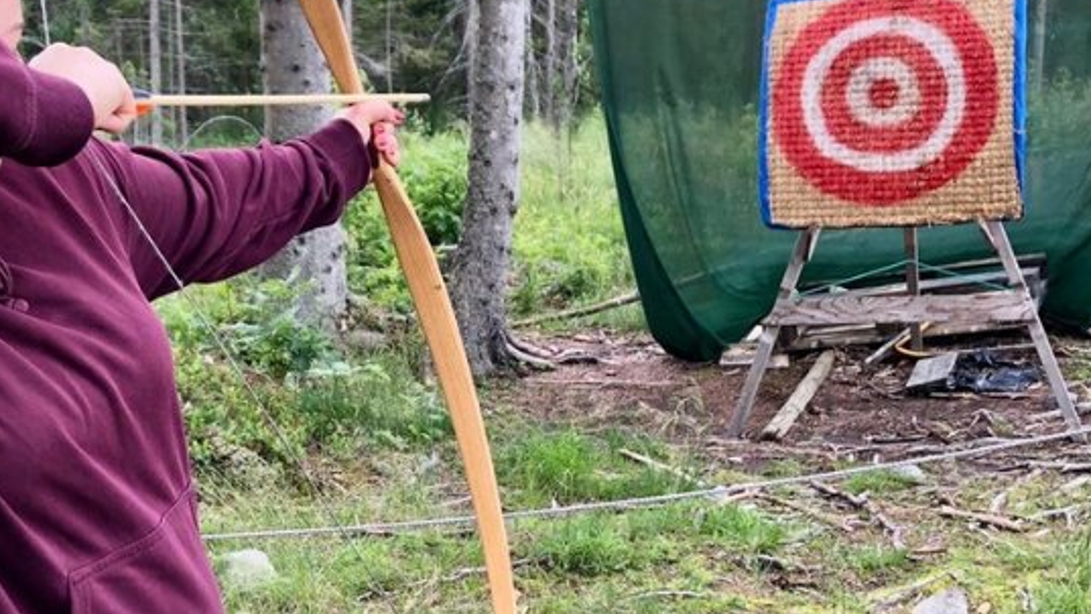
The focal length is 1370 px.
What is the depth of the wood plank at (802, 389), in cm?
403.9
